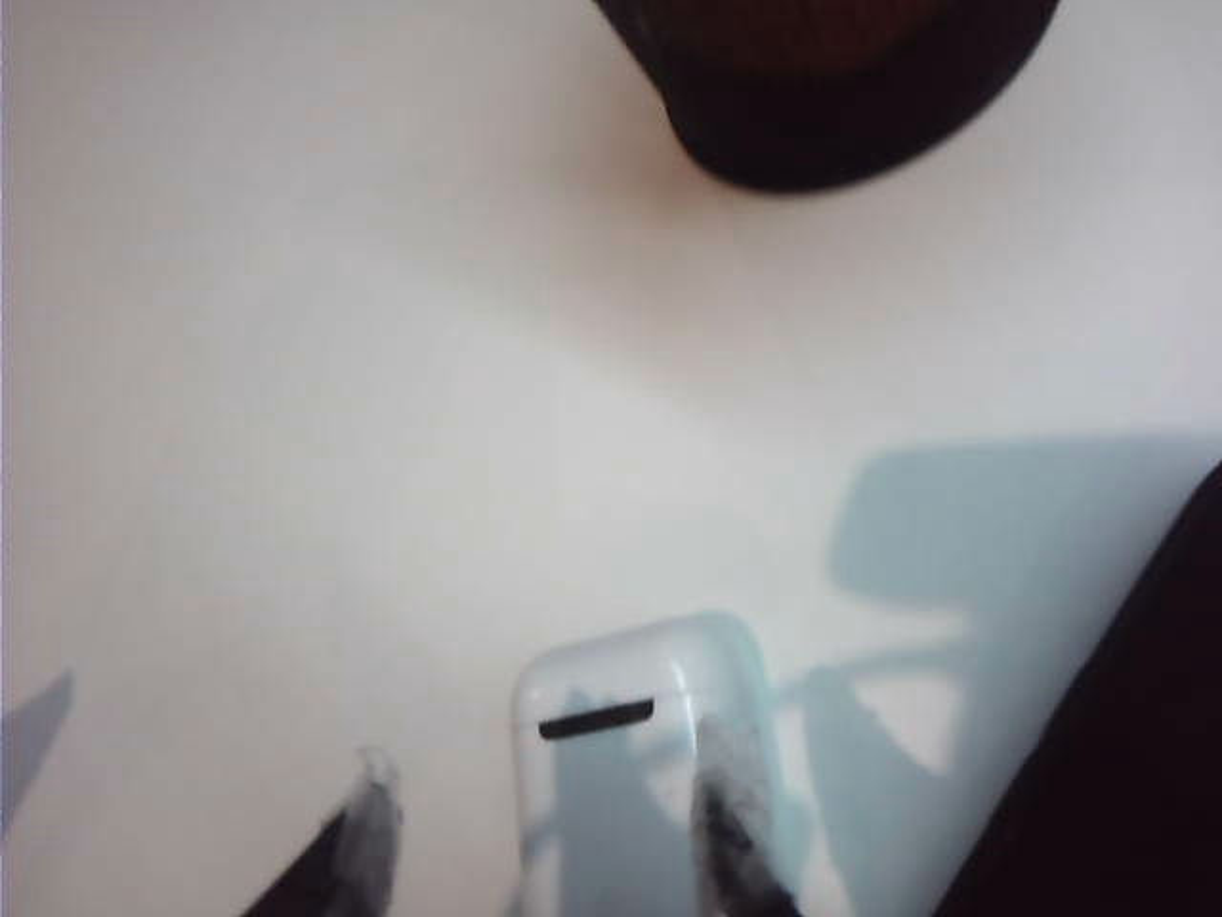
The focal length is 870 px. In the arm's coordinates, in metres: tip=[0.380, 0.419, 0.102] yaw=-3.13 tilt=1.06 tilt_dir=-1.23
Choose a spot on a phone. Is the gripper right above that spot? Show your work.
Phone: at (623, 793)
Where the gripper would land: (697, 810)
Error right in the image ≈ -0.013 m
Error up in the image ≈ 0.002 m
Image right, in the arm's axes = (cos(yaw), sin(yaw)) = (cos(-3.13), sin(-3.13)) = (-1.000, -0.012)
Image up, in the arm's axes = (-sin(yaw), cos(yaw)) = (0.012, -1.000)
Move = error right × image right + error up × image up = -0.013 × (-1.000, -0.012) + 0.002 × (0.012, -1.000) = (0.013, -0.002) m
Target = tip + move = (0.380, 0.419) + (0.013, -0.002) = (0.393, 0.417) m
Length of the move = √(0.013² + (-0.002)²) = 0.013 m
Lined up (within 0.02 m)? 0.013 < 0.02, so yes
